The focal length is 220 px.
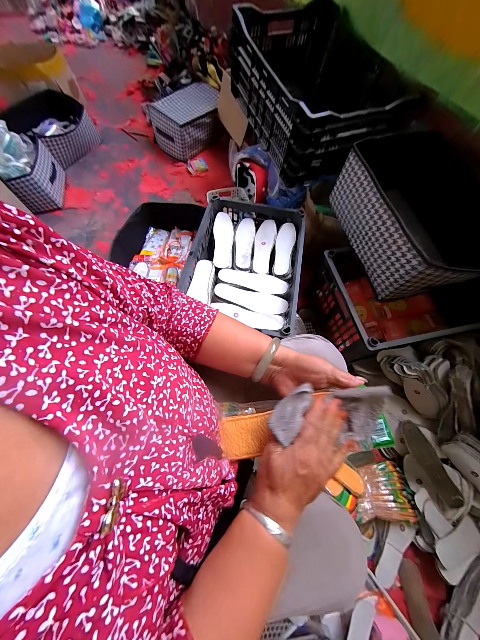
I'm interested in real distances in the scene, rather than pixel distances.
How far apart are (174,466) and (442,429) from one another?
0.82 metres

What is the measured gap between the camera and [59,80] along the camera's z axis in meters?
1.45

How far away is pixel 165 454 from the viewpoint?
0.20m

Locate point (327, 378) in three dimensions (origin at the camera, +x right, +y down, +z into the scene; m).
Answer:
(0.118, 0.079, 0.305)

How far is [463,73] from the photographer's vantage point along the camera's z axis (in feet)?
2.03

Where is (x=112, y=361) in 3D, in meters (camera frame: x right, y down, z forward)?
(-0.106, 0.035, 0.187)

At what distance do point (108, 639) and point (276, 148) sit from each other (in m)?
1.12

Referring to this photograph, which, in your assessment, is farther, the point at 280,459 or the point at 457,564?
the point at 457,564

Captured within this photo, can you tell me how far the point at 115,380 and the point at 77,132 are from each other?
6.154 ft

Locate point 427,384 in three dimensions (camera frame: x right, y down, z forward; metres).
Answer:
(0.530, 0.183, 0.636)

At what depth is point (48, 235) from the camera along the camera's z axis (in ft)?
0.59

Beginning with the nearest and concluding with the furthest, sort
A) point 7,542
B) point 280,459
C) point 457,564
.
point 7,542 → point 280,459 → point 457,564

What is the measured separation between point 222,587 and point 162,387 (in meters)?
0.21

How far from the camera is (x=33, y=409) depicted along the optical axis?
0.14 m

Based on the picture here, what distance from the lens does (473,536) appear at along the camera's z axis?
0.62m

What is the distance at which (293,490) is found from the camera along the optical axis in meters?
0.25

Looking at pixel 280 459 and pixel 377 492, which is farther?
pixel 377 492

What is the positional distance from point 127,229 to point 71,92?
1.45 meters

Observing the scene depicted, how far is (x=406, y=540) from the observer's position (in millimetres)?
621

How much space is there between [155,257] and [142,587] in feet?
3.18

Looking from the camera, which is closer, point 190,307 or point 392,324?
point 190,307

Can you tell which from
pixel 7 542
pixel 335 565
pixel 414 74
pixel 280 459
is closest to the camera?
pixel 7 542

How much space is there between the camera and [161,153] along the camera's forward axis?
4.665 feet
